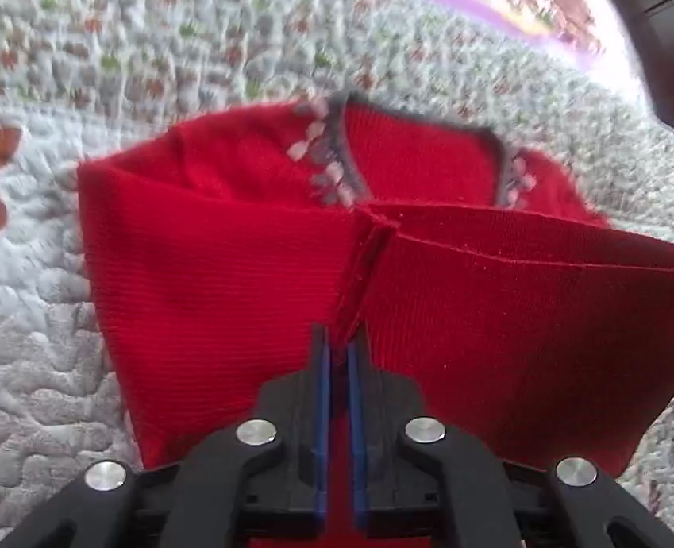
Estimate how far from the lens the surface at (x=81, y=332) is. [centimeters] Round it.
24

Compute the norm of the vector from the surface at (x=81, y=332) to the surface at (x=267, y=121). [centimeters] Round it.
18

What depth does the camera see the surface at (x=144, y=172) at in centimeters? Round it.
26

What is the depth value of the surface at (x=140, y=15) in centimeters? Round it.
27

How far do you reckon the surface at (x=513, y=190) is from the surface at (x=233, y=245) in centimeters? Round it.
26

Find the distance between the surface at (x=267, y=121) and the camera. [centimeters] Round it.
31

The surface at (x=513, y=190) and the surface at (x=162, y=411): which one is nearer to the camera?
surface at (x=162, y=411)

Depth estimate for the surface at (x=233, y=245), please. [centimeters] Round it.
27

